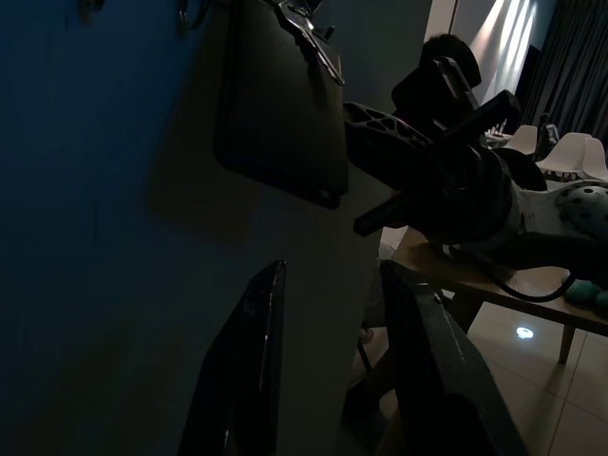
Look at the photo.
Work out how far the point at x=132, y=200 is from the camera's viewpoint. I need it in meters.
0.207
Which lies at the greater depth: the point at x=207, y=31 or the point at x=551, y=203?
point at x=551, y=203
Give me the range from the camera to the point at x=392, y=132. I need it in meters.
0.213
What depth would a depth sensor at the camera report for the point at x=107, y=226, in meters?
0.201
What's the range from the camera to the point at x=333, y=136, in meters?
0.192
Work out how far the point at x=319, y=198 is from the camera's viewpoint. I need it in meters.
0.190
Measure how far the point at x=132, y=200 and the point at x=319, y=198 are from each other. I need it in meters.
0.103
